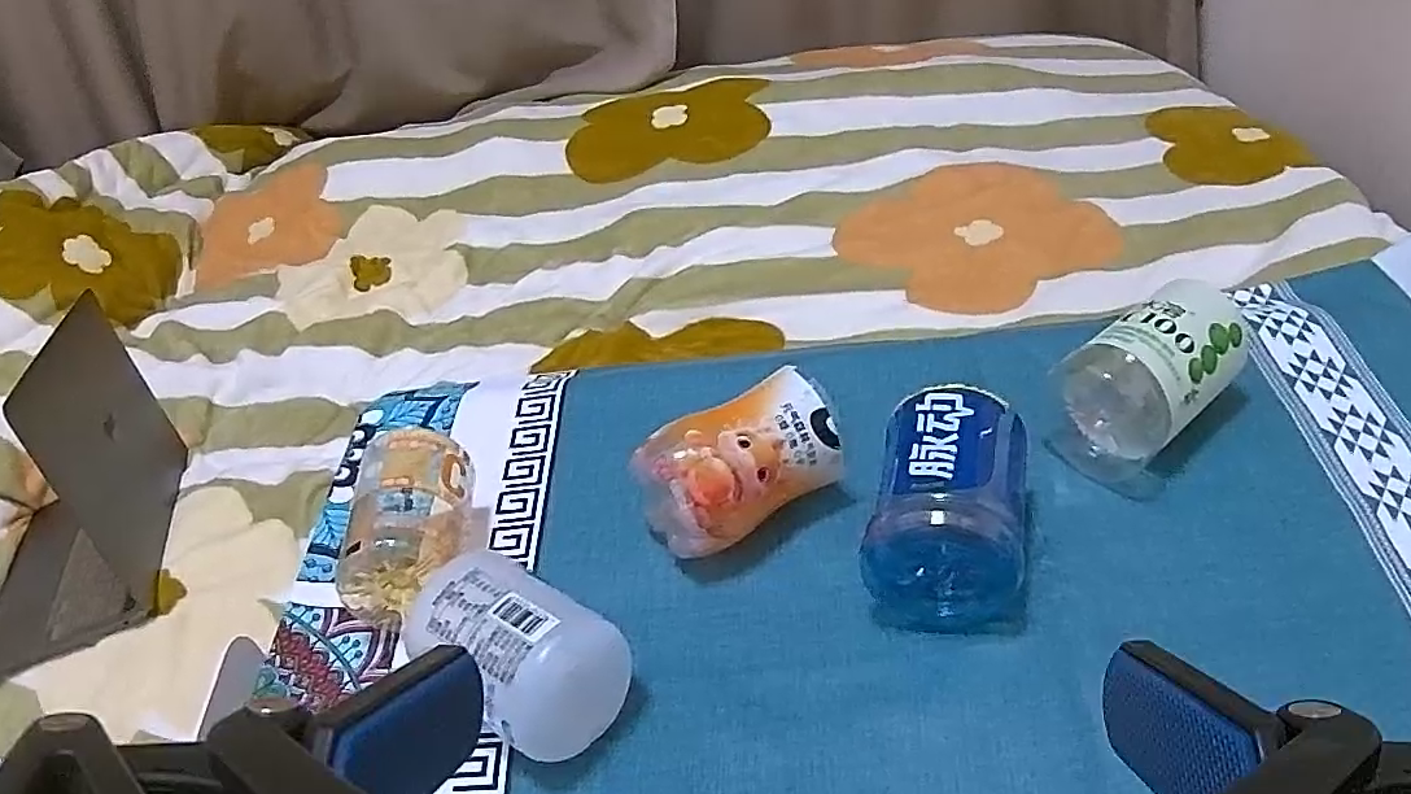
The longest visible dimension of the orange cartoon cup @ (729, 465) is 9.0 centimeters.
In reality, the orange cartoon cup @ (729, 465) is 5.2 centimeters wide.
